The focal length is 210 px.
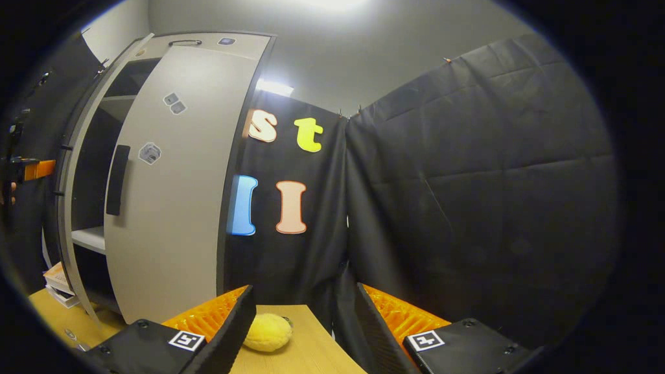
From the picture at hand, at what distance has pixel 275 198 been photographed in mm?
990

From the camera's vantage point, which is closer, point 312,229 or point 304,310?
point 304,310

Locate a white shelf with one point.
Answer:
(88,238)

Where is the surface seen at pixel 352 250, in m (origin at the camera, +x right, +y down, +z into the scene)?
(0.118, 0.388, 1.074)

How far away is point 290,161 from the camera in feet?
3.552

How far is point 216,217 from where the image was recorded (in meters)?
0.366

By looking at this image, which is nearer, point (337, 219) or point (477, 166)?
point (477, 166)

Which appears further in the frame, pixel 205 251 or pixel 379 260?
pixel 379 260

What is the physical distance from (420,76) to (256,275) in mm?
1345

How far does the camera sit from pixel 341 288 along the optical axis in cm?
103.4

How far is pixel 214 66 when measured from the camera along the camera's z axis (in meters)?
0.357

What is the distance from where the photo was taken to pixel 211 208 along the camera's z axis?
361mm

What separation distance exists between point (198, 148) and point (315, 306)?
1.083 metres

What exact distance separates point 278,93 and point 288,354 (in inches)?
62.22

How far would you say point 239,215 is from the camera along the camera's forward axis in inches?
31.90

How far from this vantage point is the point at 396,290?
0.784m

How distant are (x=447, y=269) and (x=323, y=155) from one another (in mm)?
940

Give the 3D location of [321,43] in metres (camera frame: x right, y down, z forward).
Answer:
(-0.032, -1.272, 1.244)
